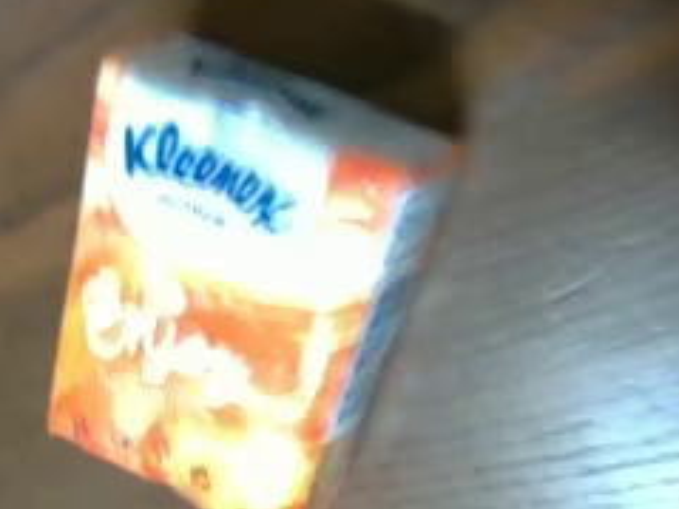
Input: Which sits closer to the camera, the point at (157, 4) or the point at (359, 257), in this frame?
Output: point at (359, 257)
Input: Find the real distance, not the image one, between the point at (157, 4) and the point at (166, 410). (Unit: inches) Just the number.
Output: 2.8
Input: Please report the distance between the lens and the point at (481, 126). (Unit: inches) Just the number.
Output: 5.6
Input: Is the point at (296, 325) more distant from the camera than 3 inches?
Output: Yes
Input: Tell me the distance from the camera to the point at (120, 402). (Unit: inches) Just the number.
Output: 5.9
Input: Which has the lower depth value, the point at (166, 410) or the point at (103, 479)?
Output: point at (166, 410)
